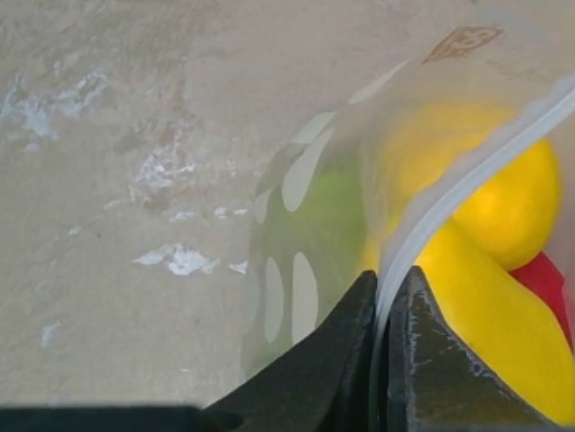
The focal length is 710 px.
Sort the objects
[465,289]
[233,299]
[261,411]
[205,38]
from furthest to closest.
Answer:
1. [205,38]
2. [233,299]
3. [465,289]
4. [261,411]

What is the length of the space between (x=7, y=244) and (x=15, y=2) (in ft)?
0.458

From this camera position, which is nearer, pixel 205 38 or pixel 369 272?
pixel 369 272

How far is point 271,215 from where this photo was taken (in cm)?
38.2

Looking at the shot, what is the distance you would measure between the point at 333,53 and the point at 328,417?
0.342 meters

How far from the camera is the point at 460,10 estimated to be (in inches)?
15.41

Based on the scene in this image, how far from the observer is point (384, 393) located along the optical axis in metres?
0.083

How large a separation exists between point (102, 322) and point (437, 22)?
9.42 inches

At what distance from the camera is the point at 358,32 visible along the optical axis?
39.8cm

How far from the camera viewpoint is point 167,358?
1.237ft

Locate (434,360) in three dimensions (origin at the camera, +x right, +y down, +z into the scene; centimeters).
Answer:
(1.9, 1.9, 9.2)

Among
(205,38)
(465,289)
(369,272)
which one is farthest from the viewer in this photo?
(205,38)

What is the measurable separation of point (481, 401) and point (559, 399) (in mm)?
175

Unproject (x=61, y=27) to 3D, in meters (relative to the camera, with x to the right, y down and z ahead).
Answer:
(-0.125, -0.107, 0.424)

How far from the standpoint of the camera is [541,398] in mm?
229

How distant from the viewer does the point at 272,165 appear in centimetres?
38.6

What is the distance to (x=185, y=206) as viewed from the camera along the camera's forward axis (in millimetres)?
392

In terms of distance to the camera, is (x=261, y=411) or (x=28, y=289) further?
(x=28, y=289)

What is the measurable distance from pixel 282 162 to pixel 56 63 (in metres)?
0.140

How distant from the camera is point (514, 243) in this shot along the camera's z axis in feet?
0.847

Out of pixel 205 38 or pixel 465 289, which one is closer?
pixel 465 289

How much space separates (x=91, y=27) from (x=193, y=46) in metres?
0.059

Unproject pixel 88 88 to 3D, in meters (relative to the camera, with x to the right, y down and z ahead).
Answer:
(-0.107, -0.071, 0.414)
